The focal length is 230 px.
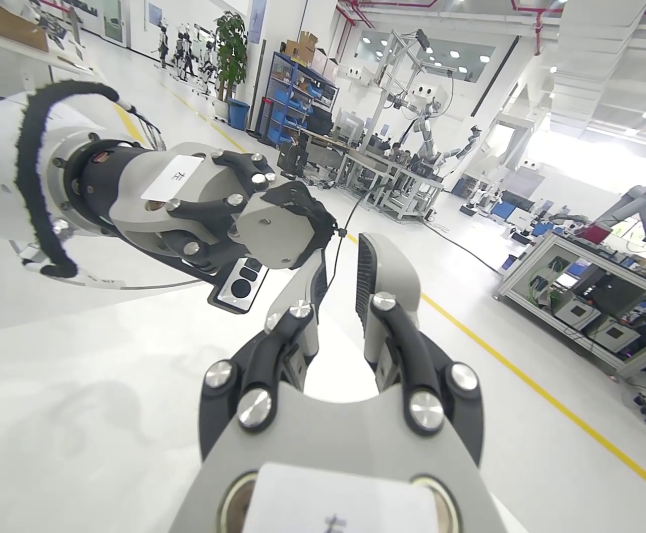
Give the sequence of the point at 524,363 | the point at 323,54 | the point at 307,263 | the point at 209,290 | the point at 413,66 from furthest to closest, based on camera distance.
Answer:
the point at 323,54
the point at 413,66
the point at 524,363
the point at 209,290
the point at 307,263

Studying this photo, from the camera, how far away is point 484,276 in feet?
10.717

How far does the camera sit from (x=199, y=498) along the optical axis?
0.044m

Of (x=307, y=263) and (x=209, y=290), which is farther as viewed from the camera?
(x=209, y=290)

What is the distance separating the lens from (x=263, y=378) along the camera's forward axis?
6.2 cm

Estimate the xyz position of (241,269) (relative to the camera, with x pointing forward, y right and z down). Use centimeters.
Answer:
(22.1, -10.0, 2.1)

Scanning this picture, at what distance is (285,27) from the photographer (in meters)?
4.294

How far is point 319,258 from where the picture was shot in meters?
0.117

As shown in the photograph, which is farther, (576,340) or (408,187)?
(408,187)

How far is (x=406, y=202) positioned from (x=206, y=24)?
6.155 m

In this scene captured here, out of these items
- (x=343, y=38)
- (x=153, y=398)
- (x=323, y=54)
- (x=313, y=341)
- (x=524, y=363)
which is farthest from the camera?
(x=343, y=38)

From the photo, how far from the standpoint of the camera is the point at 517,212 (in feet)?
17.997

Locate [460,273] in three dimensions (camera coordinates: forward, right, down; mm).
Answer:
(3027, 1592, 329)

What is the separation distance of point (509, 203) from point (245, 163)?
277.48 inches

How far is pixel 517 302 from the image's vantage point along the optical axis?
9.380 ft

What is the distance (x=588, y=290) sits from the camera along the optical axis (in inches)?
97.82

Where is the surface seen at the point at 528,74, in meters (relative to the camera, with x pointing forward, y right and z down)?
(4.691, 3.880, -3.644)

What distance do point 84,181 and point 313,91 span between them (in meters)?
5.731

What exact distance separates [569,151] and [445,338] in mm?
6019

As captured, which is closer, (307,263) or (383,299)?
(383,299)

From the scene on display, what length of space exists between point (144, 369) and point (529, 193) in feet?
23.235

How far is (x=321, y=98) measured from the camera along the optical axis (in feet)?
16.062

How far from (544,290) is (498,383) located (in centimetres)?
161.6
